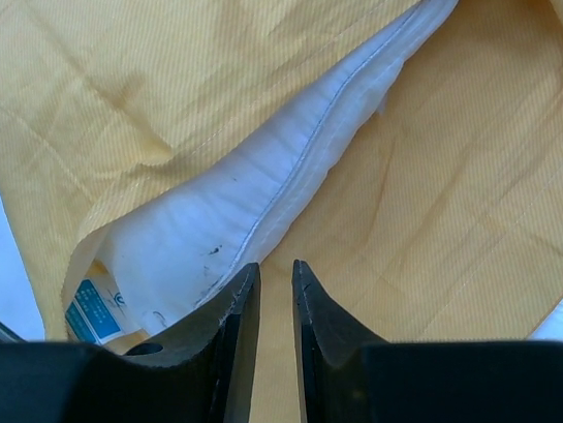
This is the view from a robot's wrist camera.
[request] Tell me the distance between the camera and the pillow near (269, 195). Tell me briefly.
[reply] Depth: 9.2 inches.
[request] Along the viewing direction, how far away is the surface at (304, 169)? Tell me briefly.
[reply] The depth is 9.3 inches.
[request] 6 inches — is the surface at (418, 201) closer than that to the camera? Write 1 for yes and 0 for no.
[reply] 0
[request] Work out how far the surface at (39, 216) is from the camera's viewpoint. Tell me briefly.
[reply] That's 9.0 inches.
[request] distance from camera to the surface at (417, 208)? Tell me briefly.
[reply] Around 10.8 inches.
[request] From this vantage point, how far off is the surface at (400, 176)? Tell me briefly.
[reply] That's 11.2 inches.
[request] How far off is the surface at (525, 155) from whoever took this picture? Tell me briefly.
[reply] Close to 9.8 inches.
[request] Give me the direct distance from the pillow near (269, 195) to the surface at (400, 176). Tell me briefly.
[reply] I get 4.1 inches.
